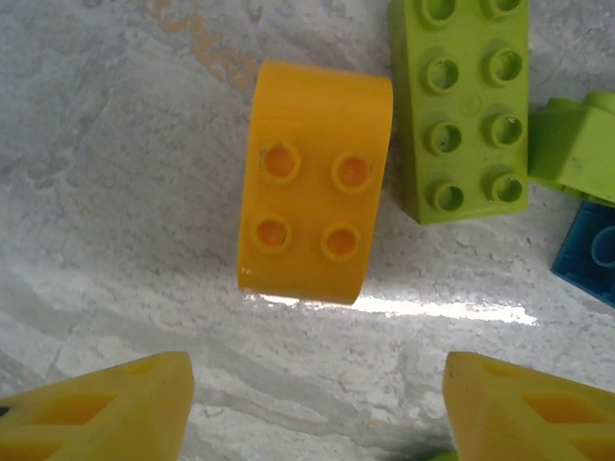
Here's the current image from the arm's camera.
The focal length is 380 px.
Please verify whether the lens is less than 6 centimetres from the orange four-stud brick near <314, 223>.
No

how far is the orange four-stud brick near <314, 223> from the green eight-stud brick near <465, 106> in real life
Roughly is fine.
5 centimetres

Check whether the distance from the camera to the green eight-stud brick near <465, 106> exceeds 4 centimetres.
Yes

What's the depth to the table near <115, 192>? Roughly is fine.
12 centimetres

